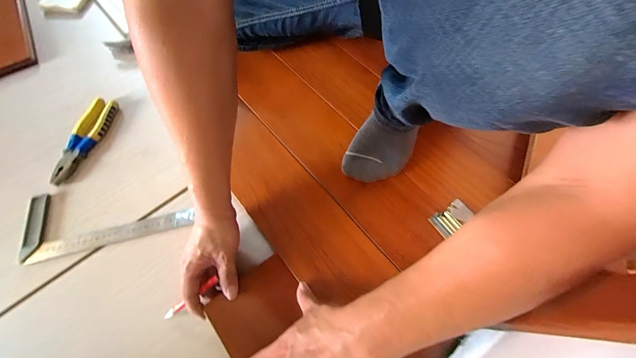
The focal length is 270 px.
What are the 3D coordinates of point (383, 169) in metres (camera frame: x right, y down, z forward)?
(0.111, -0.017, 0.465)

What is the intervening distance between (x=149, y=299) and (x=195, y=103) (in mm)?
327

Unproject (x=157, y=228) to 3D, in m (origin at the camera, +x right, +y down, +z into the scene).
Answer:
(-0.275, 0.085, 0.471)

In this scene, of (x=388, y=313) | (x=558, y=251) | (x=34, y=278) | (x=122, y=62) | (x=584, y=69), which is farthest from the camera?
(x=122, y=62)

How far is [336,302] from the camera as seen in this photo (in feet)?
1.324

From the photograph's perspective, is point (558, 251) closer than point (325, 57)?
Yes

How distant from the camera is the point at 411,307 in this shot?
0.805 feet

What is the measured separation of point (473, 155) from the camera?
1.759 feet

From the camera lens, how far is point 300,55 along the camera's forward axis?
612 mm

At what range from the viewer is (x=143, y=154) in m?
0.549

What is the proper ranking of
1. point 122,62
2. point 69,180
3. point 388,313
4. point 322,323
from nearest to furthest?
point 388,313 → point 322,323 → point 69,180 → point 122,62

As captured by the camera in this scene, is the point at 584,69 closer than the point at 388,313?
Yes

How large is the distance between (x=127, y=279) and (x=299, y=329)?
317 mm

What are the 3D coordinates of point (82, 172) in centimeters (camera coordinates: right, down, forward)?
(-45.0, -1.3, 52.6)

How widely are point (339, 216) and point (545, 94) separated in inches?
14.43

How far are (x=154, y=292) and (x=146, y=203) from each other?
157mm

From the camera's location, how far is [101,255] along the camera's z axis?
1.499 ft

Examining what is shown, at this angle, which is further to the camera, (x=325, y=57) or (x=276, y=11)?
(x=325, y=57)

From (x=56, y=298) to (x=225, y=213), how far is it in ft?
1.059

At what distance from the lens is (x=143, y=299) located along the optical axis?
429 millimetres

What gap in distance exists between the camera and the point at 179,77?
0.904ft

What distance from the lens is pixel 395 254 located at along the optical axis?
433 millimetres

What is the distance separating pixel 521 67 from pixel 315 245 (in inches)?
14.87
